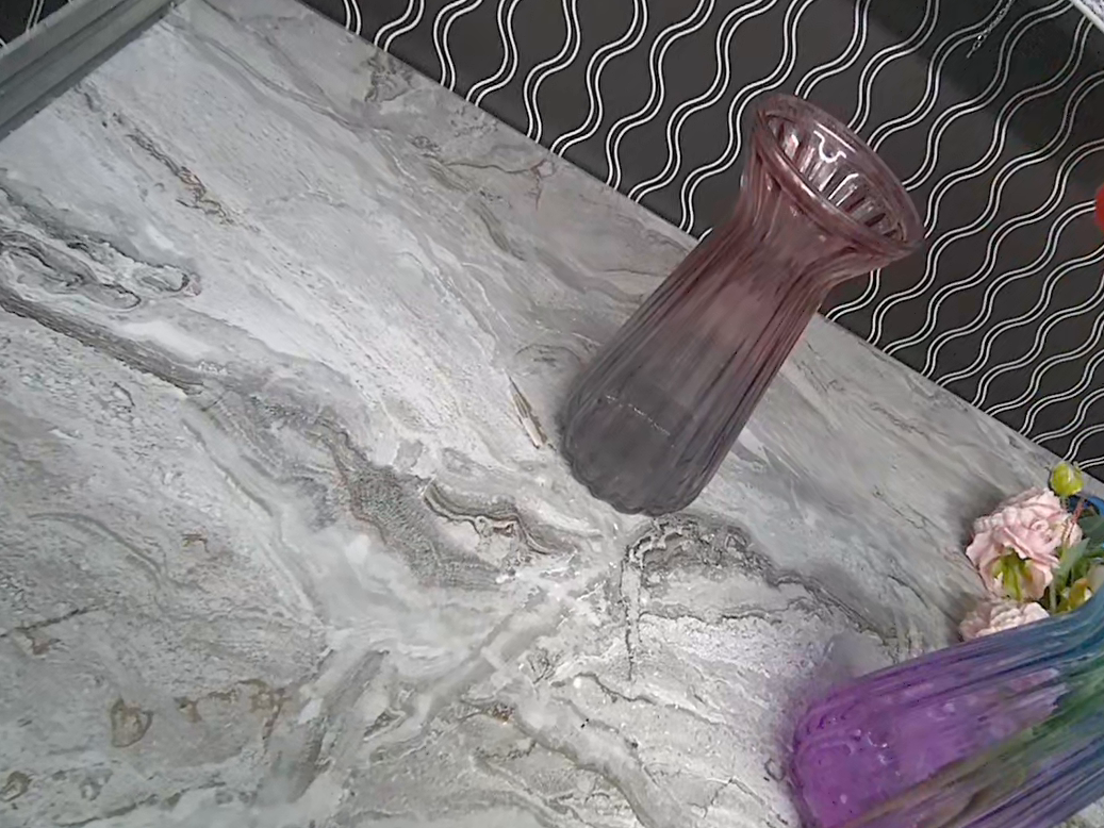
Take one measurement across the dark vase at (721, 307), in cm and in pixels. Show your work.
Actual size: about 22.7 cm
Endpoints: (575, 474), (865, 144)
Size in pixels = sqrt((865 - 575)^2 + (474 - 144)^2) = 439 px
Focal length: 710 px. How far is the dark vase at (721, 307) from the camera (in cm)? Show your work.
Depth = focal length * actual size / size in pixels = 710 * 22.7 / 439 = 36.7 cm
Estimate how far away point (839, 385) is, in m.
0.674
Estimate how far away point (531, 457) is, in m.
0.431
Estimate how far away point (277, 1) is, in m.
0.557
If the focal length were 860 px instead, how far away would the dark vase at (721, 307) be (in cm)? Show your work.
Depth = focal length * actual size / size in pixels = 860 * 22.7 / 439 = 44.5 cm
